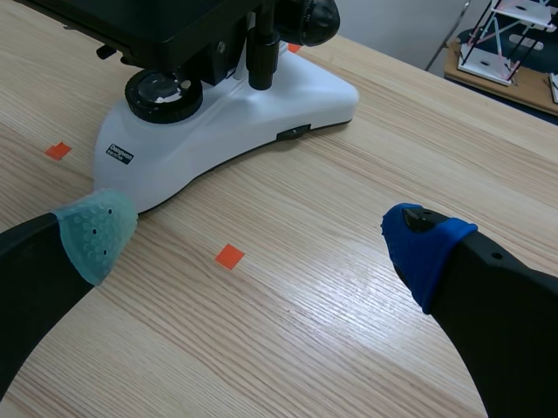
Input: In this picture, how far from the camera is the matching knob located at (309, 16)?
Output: Looks like 0.278 m.
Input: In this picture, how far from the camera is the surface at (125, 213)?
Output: Looks like 0.110 m.
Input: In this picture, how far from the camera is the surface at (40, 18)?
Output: Looks like 0.464 m.
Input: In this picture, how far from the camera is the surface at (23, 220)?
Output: Looks like 0.306 m.
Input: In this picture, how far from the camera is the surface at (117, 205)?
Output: Looks like 0.106 m.
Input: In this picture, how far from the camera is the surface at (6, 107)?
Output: Looks like 0.374 m.
